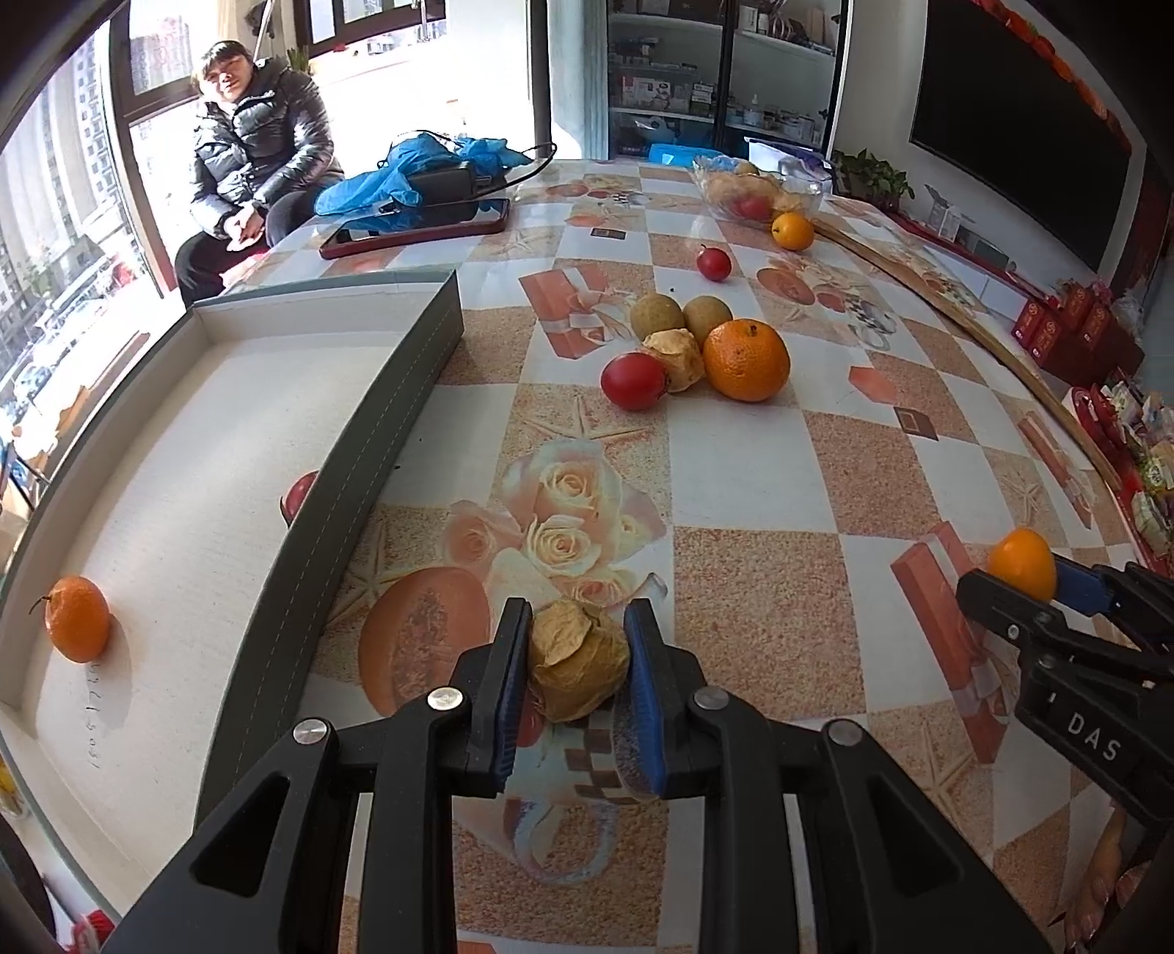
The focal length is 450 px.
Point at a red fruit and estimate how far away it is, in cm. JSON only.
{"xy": [633, 382], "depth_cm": 16.7}
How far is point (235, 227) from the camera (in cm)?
79.5
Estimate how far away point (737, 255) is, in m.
0.282
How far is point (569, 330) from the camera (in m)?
0.213
